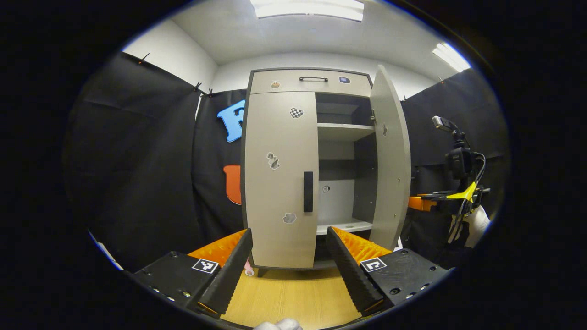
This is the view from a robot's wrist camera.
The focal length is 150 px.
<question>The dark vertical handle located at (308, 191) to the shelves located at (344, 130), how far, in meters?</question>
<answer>~0.293 m</answer>
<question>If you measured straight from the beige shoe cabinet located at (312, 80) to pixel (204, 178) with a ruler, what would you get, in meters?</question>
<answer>I get 0.953 m.</answer>
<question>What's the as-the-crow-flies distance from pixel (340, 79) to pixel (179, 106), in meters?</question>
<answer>I get 0.963 m.</answer>
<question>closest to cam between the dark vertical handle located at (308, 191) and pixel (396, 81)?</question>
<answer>The dark vertical handle located at (308, 191) is nearer.</answer>
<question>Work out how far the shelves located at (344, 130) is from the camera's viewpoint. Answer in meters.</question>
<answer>0.518 m or so.</answer>
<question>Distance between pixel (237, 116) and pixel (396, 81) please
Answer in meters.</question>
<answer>Best guess: 1.827 m.</answer>
